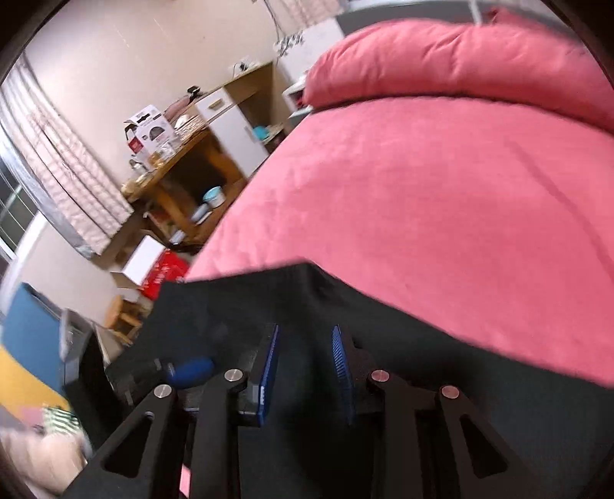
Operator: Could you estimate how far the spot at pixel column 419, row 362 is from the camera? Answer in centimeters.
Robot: 13.9 cm
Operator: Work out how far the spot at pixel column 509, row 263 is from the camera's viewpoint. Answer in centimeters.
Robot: 14.9 cm
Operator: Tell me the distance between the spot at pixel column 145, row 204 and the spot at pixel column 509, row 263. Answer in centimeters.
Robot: 158.6 cm
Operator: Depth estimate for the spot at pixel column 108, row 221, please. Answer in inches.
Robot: 38.8 in
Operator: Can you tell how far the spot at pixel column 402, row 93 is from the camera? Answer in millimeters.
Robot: 425 mm
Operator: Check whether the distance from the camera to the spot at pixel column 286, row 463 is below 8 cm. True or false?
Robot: false
